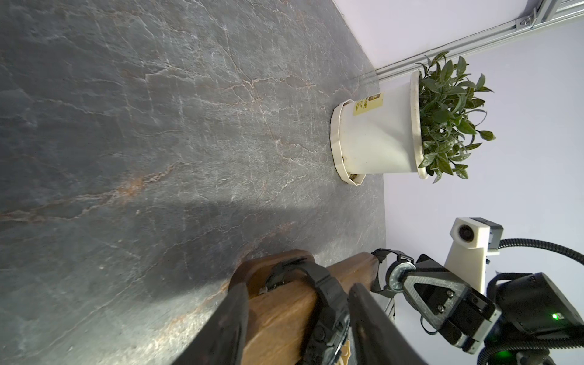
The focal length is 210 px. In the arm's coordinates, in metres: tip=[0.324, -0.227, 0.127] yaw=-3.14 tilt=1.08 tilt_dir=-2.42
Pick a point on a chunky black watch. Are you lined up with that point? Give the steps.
Chunky black watch: pixel (327, 340)
Spot straight below the gripper: (177, 263)
Gap right in the picture ≈ 0.054 m
Gap up in the picture ≈ -0.043 m
Picture right, in the arm's axes = (cos(yaw), sin(yaw)) = (cos(-3.14), sin(-3.14)) = (-1.000, -0.002)
Picture up, in the arm's axes = (-sin(yaw), cos(yaw)) = (0.002, -1.000)
Move = gap right × picture right + gap up × picture up = 0.054 × (-1.000, -0.002) + (-0.043) × (0.002, -1.000) = (-0.054, 0.043) m
New position = tip + move = (0.324, -0.227) + (-0.054, 0.043) = (0.270, -0.184) m
Length of the move = √((-0.054)² + 0.043²) = 0.069 m
Lined up (within 0.02 m)? 0.069 ≥ 0.02, so no
